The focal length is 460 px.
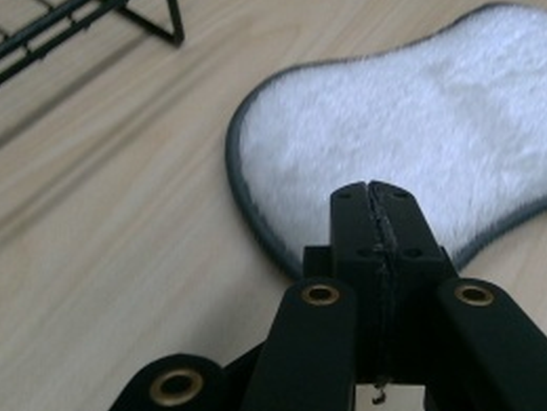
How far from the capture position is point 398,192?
0.101 meters

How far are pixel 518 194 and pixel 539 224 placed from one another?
2.2 centimetres

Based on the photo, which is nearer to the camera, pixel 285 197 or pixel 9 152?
pixel 285 197

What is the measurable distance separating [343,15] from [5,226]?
0.529 ft

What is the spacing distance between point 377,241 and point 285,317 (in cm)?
2.7

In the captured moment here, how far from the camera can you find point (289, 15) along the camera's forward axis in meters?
0.209

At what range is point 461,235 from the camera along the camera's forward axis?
138 millimetres

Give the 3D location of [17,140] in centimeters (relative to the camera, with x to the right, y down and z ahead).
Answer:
(-9.3, -2.4, 17.9)

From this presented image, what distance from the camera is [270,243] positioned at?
0.148m

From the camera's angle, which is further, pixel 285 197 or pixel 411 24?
pixel 411 24

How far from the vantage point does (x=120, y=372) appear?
0.456 ft

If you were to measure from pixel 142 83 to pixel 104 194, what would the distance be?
5.2 centimetres

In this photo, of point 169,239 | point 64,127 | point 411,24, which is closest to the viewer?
point 169,239

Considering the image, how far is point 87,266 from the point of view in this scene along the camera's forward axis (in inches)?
6.09

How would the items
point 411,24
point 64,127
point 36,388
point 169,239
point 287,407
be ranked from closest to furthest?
point 287,407 → point 36,388 → point 169,239 → point 64,127 → point 411,24

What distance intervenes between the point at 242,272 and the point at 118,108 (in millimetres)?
85

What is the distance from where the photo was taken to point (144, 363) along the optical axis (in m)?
0.140

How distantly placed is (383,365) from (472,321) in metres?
0.022

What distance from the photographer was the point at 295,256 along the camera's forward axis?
5.64 inches

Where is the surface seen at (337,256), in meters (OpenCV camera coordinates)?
(0.011, 0.009, 0.079)

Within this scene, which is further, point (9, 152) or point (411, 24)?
point (411, 24)

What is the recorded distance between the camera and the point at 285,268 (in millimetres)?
147

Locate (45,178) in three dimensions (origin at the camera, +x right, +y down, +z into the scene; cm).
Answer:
(-8.0, -1.0, 17.1)
